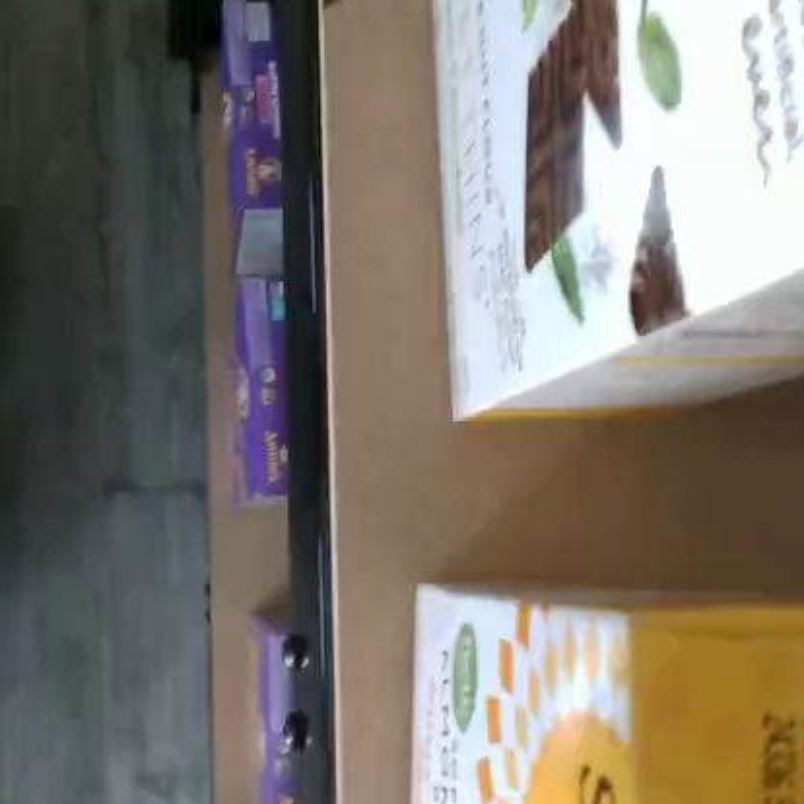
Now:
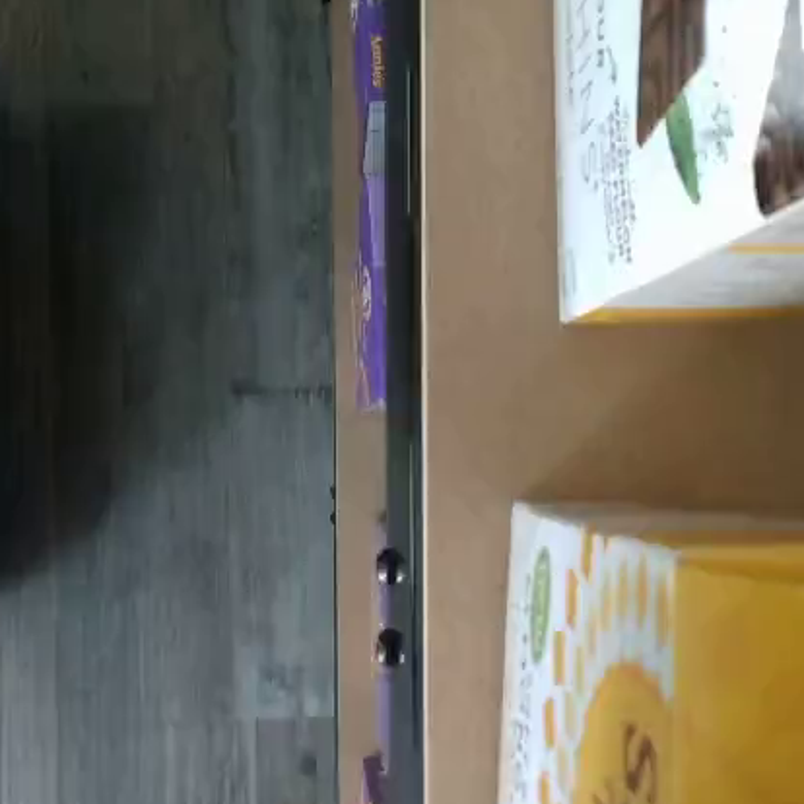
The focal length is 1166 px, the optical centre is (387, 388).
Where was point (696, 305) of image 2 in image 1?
[574, 406]
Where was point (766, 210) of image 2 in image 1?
[640, 332]
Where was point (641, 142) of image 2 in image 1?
[529, 269]
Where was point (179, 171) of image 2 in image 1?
[49, 272]
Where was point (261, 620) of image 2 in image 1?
[133, 723]
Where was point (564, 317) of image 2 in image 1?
[457, 415]
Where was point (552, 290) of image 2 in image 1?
[445, 392]
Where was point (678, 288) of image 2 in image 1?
[562, 392]
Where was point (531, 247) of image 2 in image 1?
[426, 354]
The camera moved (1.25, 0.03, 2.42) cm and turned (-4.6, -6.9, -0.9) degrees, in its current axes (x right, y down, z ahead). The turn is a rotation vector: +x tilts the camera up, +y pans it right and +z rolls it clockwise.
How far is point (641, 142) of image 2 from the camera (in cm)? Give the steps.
Same point in image 1: (529, 269)
Lens distortion: small
Without the rotation = (529, 269) rotated by (4.6, 6.9, 0.9) degrees = (680, 173)
Disparity in x = 680 - 641 = 39 px
Pixels from centre = 680 - 387 = 293 px
Depth = (focal length * move right - pixels from centre * move ahead) / disparity = (1166 * 1.25 - 293 * 2.42) / 39 = (1457.5 - 709.06) / 39 = 748.44 / 39 = 19.2 cm
